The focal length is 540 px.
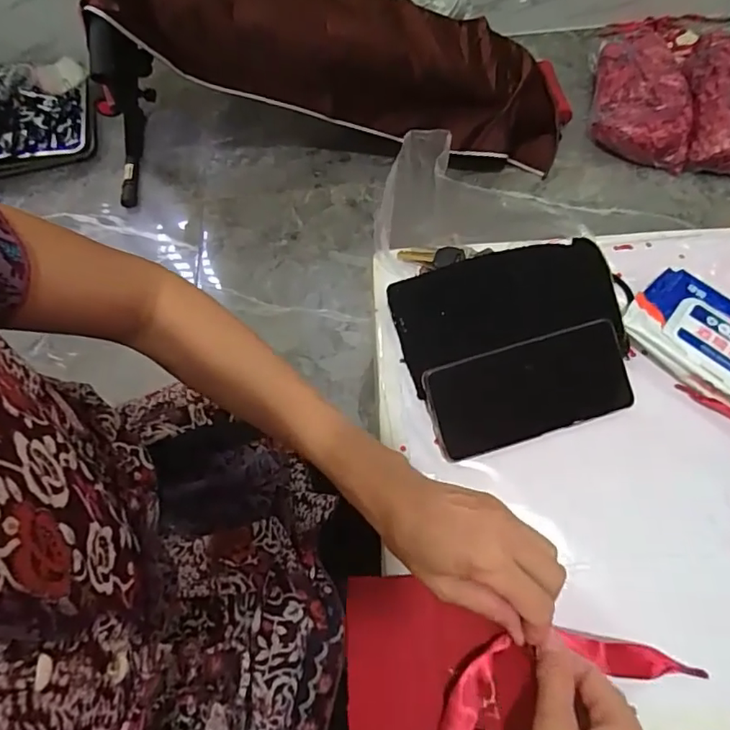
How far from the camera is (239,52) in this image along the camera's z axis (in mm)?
1113

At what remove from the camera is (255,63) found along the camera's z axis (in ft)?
3.756

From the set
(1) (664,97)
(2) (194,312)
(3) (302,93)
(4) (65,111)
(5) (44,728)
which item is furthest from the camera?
(4) (65,111)

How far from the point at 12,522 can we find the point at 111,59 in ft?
4.511

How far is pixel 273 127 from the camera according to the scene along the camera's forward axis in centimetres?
157.7

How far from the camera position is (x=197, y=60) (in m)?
1.099

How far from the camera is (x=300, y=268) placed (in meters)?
1.474

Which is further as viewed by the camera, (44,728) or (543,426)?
(543,426)

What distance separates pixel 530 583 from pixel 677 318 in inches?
10.73

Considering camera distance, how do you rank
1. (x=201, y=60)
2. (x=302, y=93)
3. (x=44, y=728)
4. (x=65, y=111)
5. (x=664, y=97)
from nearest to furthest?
1. (x=44, y=728)
2. (x=201, y=60)
3. (x=302, y=93)
4. (x=664, y=97)
5. (x=65, y=111)

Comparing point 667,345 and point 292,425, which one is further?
point 667,345

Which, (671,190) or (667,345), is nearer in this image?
(667,345)

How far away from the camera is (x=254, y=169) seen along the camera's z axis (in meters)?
1.606

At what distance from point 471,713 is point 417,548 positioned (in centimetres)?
10.9

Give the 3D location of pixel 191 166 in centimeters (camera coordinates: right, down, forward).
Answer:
(-54.3, -63.2, 160.7)

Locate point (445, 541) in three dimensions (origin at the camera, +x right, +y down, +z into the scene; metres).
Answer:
(0.050, 0.104, 0.357)

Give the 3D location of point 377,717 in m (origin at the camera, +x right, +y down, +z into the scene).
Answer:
(0.009, 0.231, 0.407)

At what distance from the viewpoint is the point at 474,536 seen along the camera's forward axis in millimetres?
350

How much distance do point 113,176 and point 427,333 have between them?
1.475 meters

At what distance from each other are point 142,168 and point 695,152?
160.4 cm

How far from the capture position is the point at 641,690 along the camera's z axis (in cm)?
39.9

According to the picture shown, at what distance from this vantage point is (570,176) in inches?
58.73

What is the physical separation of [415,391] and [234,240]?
3.867 ft
